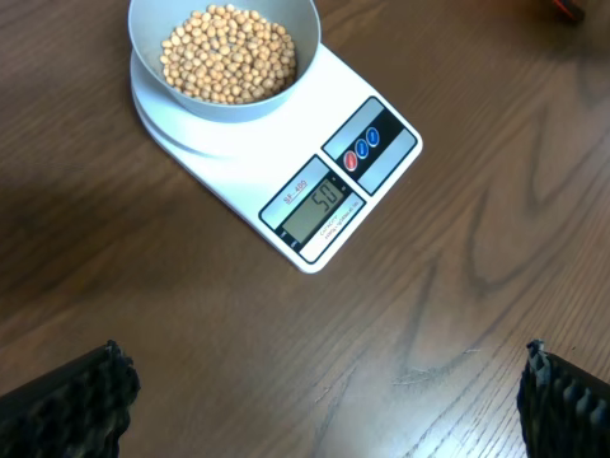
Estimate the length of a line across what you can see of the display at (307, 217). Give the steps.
Actual size ≈ 4.9 cm
Edge pixels: (292, 234), (334, 187)
Size in the image = sqrt((334 - 292)^2 + (234 - 187)^2) = 63 px
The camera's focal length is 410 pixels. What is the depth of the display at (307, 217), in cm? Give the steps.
Distance = focal length * actual size / size in the image = 410 * 4.9 / 63 = 31.9 cm
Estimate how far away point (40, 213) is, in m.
0.29
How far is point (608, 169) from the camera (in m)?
0.39
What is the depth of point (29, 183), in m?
0.30
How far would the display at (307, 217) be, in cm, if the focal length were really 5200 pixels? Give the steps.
Distance = focal length * actual size / size in the image = 5200 * 4.9 / 63 = 404.4 cm
